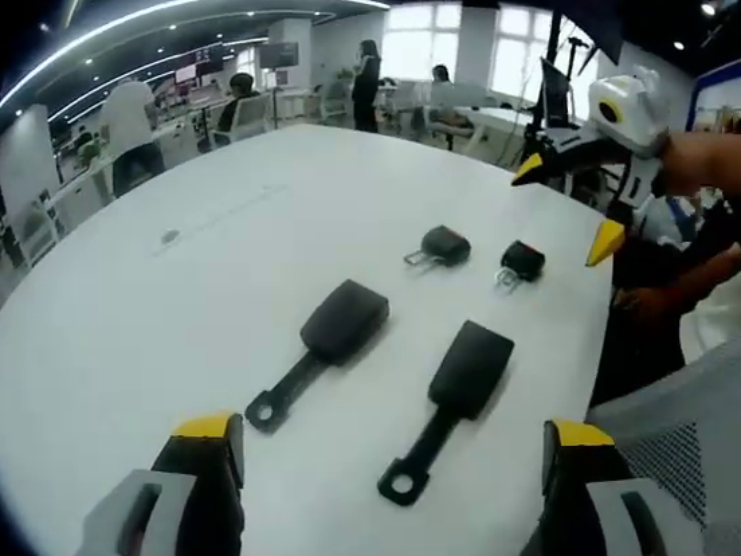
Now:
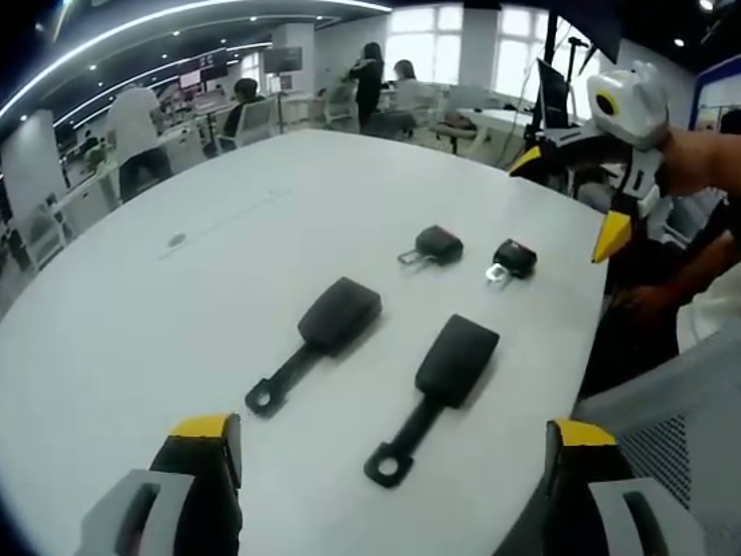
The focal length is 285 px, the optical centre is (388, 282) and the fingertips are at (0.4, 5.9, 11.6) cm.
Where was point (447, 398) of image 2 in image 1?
[463, 409]
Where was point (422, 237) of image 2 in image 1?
[429, 237]
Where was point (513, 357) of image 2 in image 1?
[526, 365]
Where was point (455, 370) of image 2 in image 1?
[471, 380]
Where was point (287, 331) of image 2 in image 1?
[289, 334]
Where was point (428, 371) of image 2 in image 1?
[442, 381]
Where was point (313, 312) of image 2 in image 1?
[316, 317]
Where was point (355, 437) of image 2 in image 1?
[365, 452]
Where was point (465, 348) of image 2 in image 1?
[479, 356]
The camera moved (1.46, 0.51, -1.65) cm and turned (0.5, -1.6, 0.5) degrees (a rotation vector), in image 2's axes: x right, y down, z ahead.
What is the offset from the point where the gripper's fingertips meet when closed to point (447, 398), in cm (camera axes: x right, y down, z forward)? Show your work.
Same point in image 1: (463, 409)
Lens distortion: small
With the camera's turn undone = (463, 409) rotated by (-0.5, 1.6, -0.5) degrees = (473, 412)
Disparity in x = 473 - 447 = 26 px
Pixels from centre = 473 - 388 = 85 px
Depth = (focal length * move right - pixels from centre * move ahead) / disparity = (285 * 1.46 - 85 * (-1.65)) / 26 = (416.1 - (-140.25)) / 26 = 556.35 / 26 = 21.4 cm
Right of the camera: about 4.8 cm
Down from the camera: about 9.3 cm
Offset = (right, down, depth) - fingertips = (4.8, 9.3, 21.4) - (0.4, 5.9, 11.6) = (4.4, 3.4, 9.8) cm
Would the fingertips close on that exact spot? no
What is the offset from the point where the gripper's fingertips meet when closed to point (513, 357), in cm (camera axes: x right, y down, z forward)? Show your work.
Same point in image 1: (526, 365)
Lens distortion: too large to triangulate
Depth: about 24.6 cm
Right of the camera: about 11.9 cm
Down from the camera: about 7.1 cm
Offset = (right, down, depth) - fingertips = (11.9, 7.1, 24.6) - (0.4, 5.9, 11.6) = (11.5, 1.2, 13.0) cm
Would the fingertips close on that exact spot? no
